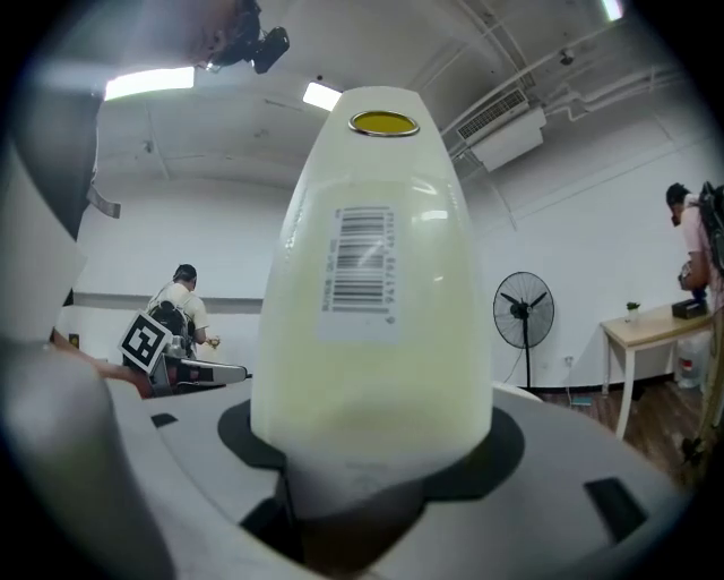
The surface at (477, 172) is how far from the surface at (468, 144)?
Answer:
Just about 722 mm.
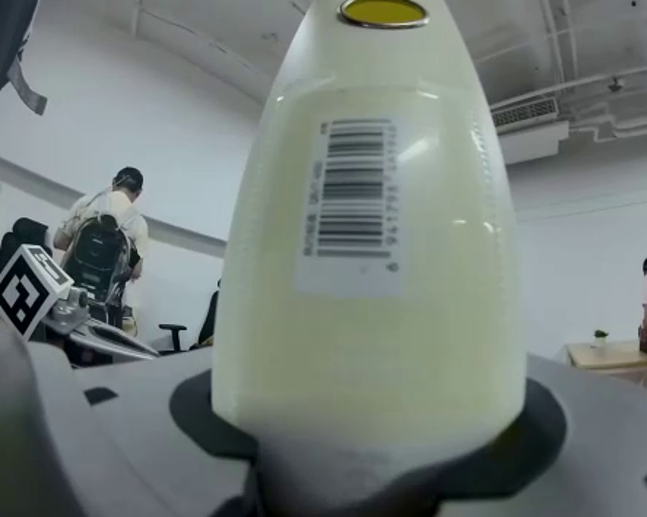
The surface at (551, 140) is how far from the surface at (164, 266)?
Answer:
Just about 3920 mm.
